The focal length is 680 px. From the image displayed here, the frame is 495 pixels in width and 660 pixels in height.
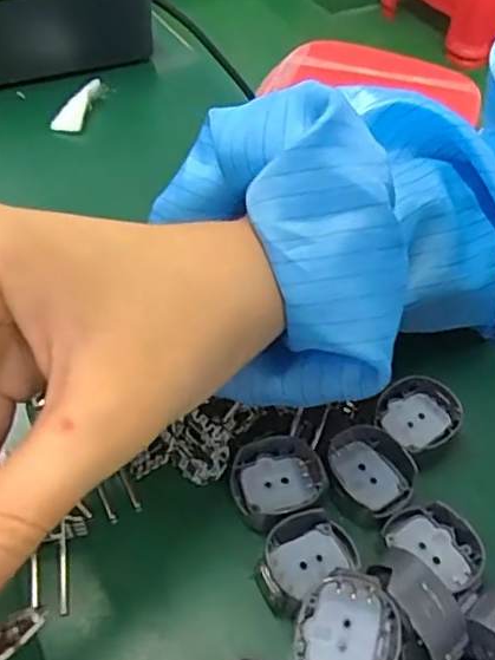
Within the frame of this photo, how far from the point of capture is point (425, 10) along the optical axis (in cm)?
195.2

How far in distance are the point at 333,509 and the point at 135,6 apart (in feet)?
0.894

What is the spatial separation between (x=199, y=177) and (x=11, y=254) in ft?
0.283

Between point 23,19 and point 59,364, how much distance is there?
25.6cm

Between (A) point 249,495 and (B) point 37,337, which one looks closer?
(B) point 37,337

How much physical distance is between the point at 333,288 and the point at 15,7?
0.251 m

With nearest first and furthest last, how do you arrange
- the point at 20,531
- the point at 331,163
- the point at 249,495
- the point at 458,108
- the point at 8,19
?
the point at 20,531 < the point at 331,163 < the point at 249,495 < the point at 8,19 < the point at 458,108

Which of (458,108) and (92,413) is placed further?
(458,108)

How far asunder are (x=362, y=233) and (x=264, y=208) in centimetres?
2.5

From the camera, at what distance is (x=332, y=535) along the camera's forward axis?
20.2 centimetres

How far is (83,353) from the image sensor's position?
141mm

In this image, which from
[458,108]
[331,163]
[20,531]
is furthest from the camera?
[458,108]

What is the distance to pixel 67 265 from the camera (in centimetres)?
14.1

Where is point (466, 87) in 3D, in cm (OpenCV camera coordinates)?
(28.5, -31.8, 90.2)

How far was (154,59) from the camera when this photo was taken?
0.371 meters

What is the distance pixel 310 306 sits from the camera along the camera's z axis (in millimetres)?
165

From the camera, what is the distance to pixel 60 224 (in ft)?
0.473

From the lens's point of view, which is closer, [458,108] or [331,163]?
[331,163]

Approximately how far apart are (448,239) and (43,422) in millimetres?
143

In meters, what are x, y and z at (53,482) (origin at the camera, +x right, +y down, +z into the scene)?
(-0.039, 0.031, 0.136)

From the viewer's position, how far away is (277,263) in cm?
16.5

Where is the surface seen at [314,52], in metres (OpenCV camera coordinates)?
(0.092, -0.385, 0.941)

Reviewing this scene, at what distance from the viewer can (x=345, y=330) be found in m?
0.166
